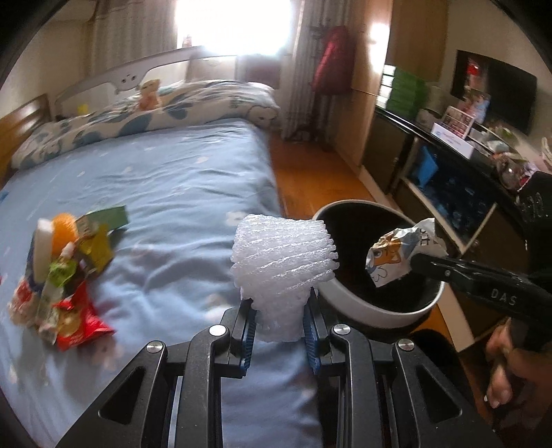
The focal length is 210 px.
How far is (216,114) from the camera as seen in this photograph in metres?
0.765

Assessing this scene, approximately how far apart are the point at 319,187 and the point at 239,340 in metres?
1.464

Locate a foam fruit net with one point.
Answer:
[279, 255]

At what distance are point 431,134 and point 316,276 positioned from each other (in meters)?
1.301

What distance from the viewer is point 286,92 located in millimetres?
1858

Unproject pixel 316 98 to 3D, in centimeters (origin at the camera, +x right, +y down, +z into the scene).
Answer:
(38.2, -137.6, 180.4)

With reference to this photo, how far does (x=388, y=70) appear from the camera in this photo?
3.294 feet

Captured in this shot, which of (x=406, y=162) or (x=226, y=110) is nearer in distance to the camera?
(x=226, y=110)

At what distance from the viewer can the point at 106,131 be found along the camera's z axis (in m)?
0.696

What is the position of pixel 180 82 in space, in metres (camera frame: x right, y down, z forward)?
(-0.662, -1.044, 1.074)

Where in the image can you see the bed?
(166,179)

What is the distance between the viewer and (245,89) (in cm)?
89.0

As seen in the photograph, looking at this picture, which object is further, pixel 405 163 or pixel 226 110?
pixel 405 163

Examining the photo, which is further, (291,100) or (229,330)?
(291,100)

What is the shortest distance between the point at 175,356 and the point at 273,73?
92.22 inches

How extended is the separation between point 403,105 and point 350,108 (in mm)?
702

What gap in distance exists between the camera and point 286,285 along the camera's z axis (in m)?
0.101

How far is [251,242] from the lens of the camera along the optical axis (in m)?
0.116

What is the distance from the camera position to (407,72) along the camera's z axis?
89.2 cm
